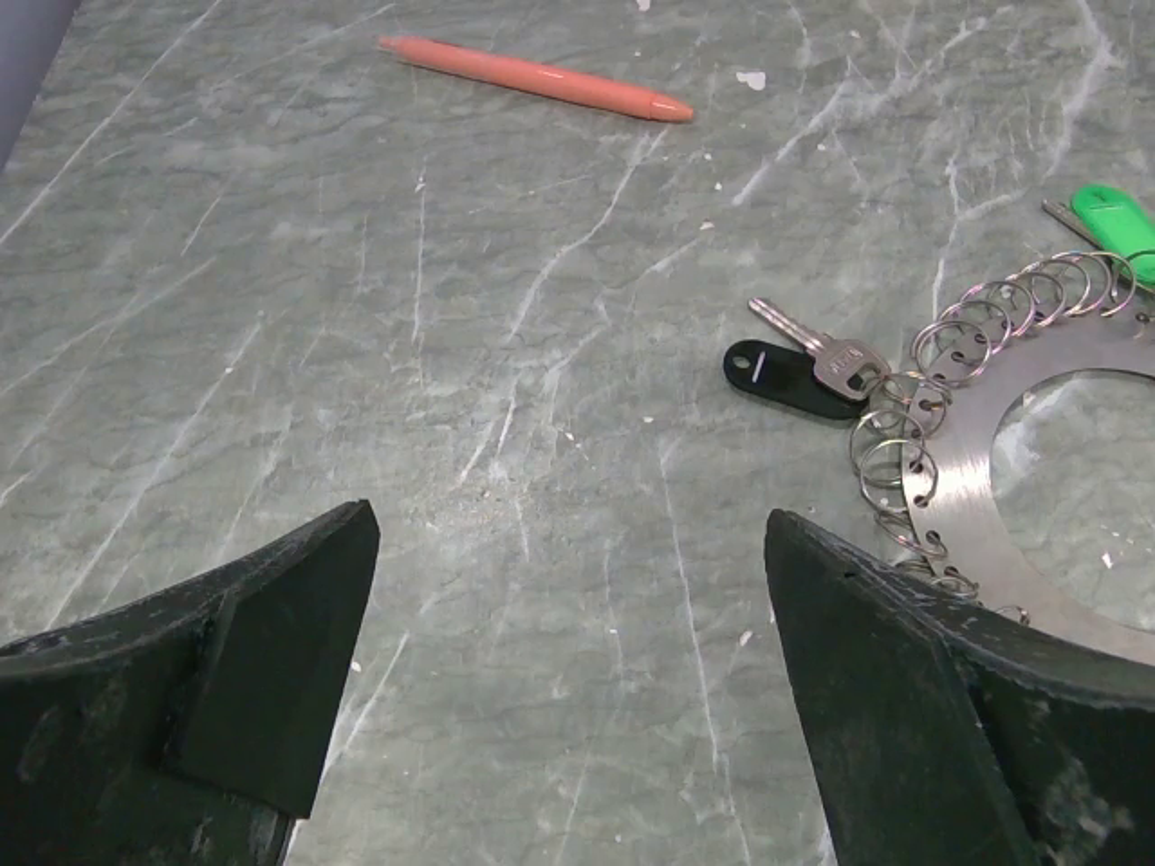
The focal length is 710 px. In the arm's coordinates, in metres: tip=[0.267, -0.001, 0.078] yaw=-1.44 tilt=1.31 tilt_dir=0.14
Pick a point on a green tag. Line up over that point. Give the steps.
Green tag: pixel (1108, 211)
Going straight down, the gripper lands at: (594, 600)
Gap right in the picture ~ 0.189 m
Gap up in the picture ~ 0.140 m
Picture right, in the arm's axes = (cos(yaw), sin(yaw)) = (cos(-1.44), sin(-1.44)) = (0.130, -0.991)
Picture up, in the arm's axes = (-sin(yaw), cos(yaw)) = (0.991, 0.130)
Move = gap right * picture right + gap up * picture up = 0.189 * (0.130, -0.991) + 0.140 * (0.991, 0.130) = (0.163, -0.169) m
Goal = tip + move = (0.267, -0.001) + (0.163, -0.169) = (0.430, -0.170) m
Length of the move = sqrt(0.163**2 + (-0.169)**2) = 0.235 m
Lined up to begin with (within 0.02 m)? 0.235 >= 0.02, so no
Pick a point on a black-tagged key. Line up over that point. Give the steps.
Black-tagged key: pixel (767, 370)
Going straight down, the gripper lands at: (594, 600)
Gap right in the picture ~ 0.058 m
Gap up in the picture ~ 0.076 m
Picture right, in the arm's axes = (cos(yaw), sin(yaw)) = (cos(-1.44), sin(-1.44)) = (0.130, -0.991)
Picture up, in the arm's axes = (-sin(yaw), cos(yaw)) = (0.991, 0.130)
Move = gap right * picture right + gap up * picture up = 0.058 * (0.130, -0.991) + 0.076 * (0.991, 0.130) = (0.083, -0.048) m
Goal = tip + move = (0.267, -0.001) + (0.083, -0.048) = (0.350, -0.049) m
Length of the move = sqrt(0.083**2 + (-0.048)**2) = 0.096 m
Lined up to begin with (within 0.02 m)? 0.096 >= 0.02, so no
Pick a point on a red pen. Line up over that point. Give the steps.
Red pen: pixel (515, 73)
Going straight down, the gripper lands at: (594, 600)
Gap right in the picture ~ -0.033 m
Gap up in the picture ~ 0.219 m
Picture right, in the arm's axes = (cos(yaw), sin(yaw)) = (cos(-1.44), sin(-1.44)) = (0.130, -0.991)
Picture up, in the arm's axes = (-sin(yaw), cos(yaw)) = (0.991, 0.130)
Move = gap right * picture right + gap up * picture up = -0.033 * (0.130, -0.991) + 0.219 * (0.991, 0.130) = (0.213, 0.061) m
Goal = tip + move = (0.267, -0.001) + (0.213, 0.061) = (0.480, 0.060) m
Length of the move = sqrt(0.213**2 + 0.061**2) = 0.222 m
Lined up to begin with (within 0.02 m)? 0.222 >= 0.02, so no
